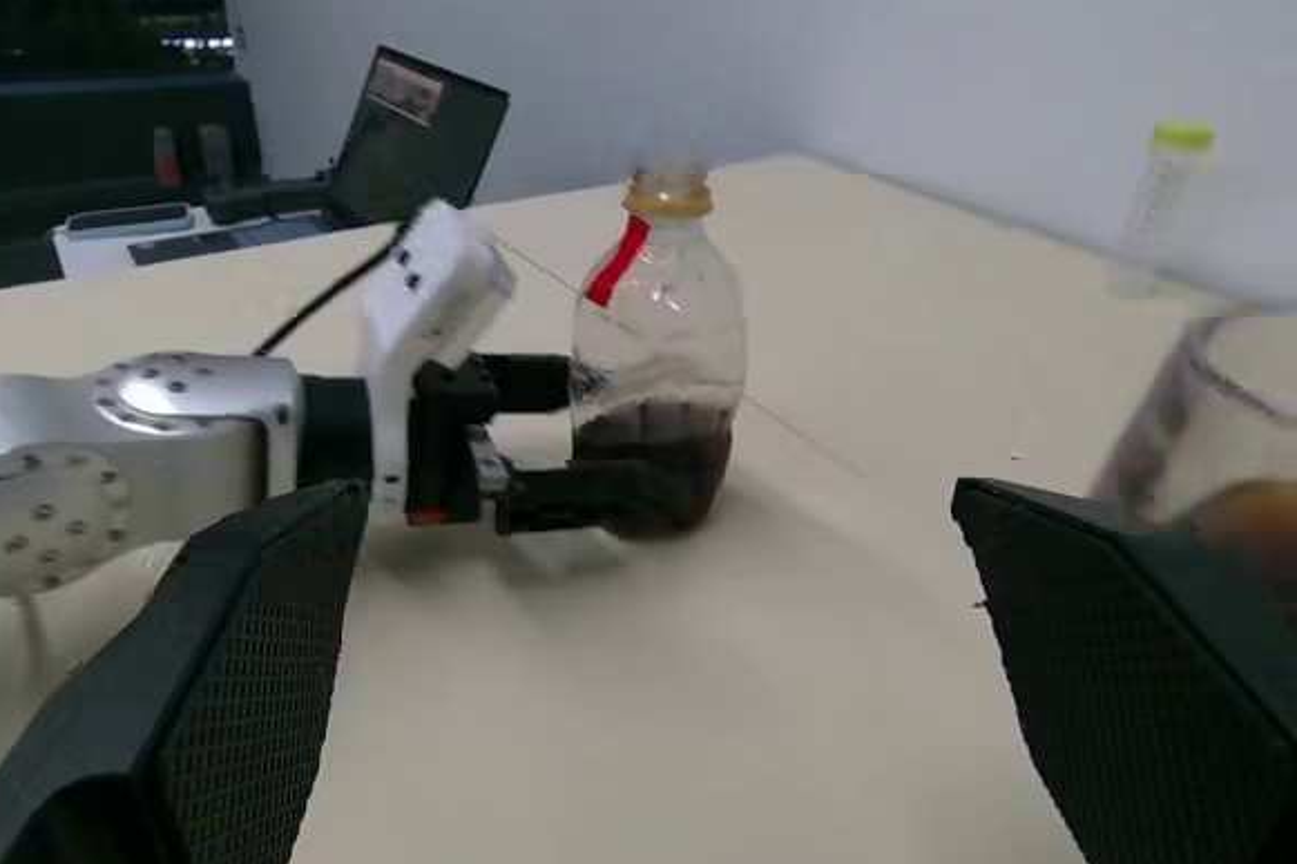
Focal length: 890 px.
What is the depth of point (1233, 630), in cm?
6.4
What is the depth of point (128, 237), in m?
1.00
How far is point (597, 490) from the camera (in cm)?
33.3
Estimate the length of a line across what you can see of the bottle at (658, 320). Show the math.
True size: about 15.0 cm
Opposite edges: (658, 168), (658, 536)
Size in pixels = 536 - 168 = 368 px
